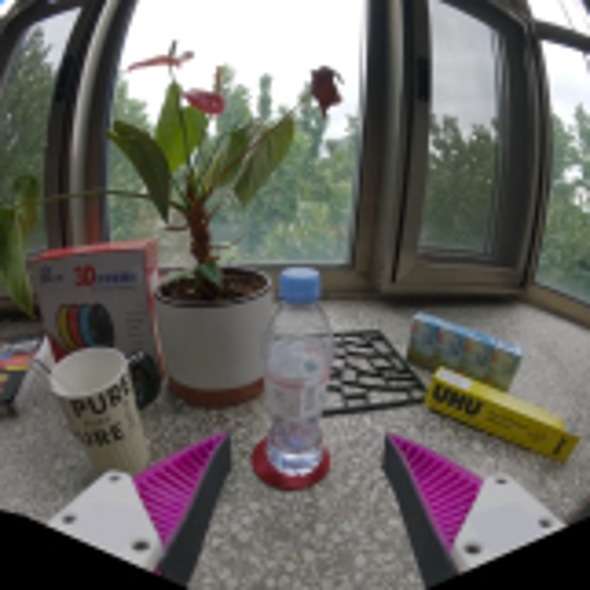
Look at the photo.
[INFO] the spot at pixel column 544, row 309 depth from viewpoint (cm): 87.5
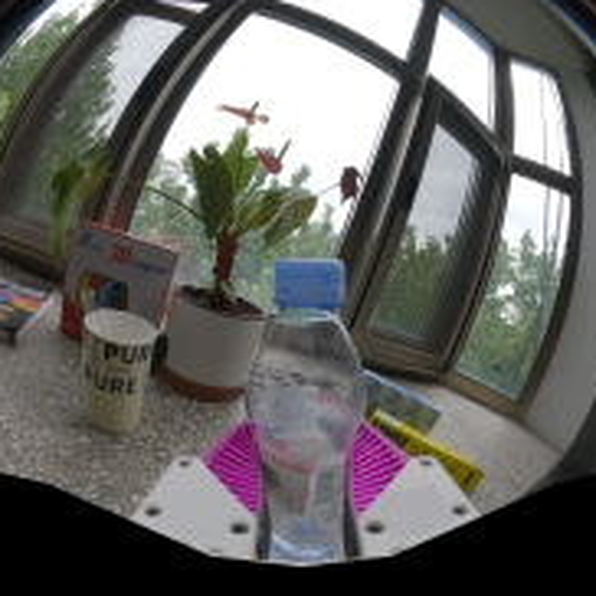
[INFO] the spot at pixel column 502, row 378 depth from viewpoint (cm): 96.8
